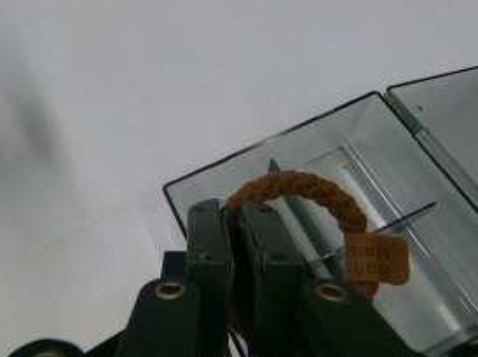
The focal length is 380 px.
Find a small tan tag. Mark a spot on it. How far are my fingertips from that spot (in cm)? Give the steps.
Where the fingertips would meet: at (219, 223), depth ≈ 11.2 cm
Small tan tag: at (379, 258), depth ≈ 8.6 cm
Forward = object depth - fingertip depth = 8.6 - 11.2 = -2.6 cm
Right of the fingertips ≈ 3.4 cm
Down from the fingertips ≈ 0.6 cm
Straight-line distance = √(forward² + right² + down²) = √((-2.6)² + 3.4² + 0.6²) = 4.3 cm
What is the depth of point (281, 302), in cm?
7.2
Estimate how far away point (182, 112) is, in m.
0.26
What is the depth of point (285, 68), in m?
0.27
